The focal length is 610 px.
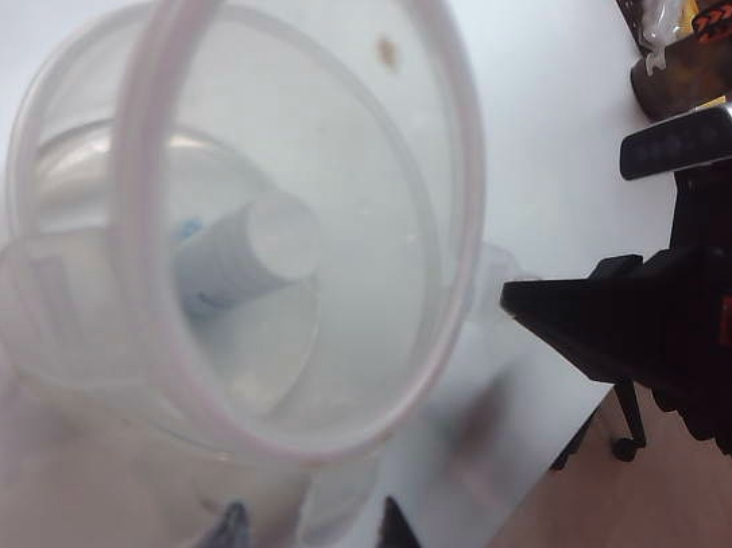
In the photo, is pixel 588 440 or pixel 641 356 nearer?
pixel 641 356

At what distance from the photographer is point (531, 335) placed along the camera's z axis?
1.355ft

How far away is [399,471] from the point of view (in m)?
0.305

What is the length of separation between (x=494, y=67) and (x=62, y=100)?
12.90 inches

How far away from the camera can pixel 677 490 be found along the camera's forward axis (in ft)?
6.726

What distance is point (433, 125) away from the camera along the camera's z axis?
39.2 centimetres

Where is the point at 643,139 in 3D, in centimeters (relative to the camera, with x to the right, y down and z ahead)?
(13.6, -6.6, 29.9)

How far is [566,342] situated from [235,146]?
6.88 inches

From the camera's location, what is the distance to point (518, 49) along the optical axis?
0.504m

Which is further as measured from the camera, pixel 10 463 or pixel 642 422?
pixel 642 422

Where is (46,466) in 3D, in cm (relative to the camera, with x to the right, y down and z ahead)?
(-10.6, 6.4, 20.4)

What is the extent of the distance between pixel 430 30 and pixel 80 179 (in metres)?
0.290

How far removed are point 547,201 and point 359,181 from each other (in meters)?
0.202

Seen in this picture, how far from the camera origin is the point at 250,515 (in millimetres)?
247

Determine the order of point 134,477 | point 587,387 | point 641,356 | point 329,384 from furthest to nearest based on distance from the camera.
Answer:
point 587,387 → point 329,384 → point 641,356 → point 134,477

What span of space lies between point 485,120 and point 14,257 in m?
0.326

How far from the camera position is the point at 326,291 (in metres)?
0.304

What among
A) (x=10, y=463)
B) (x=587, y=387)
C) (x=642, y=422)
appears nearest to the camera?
(x=10, y=463)

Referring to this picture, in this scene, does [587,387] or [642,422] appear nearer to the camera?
[587,387]

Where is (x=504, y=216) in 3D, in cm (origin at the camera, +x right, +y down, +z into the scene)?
(9.7, -4.1, 42.8)

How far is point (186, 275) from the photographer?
0.240 meters

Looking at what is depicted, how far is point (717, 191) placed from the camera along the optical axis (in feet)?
0.925
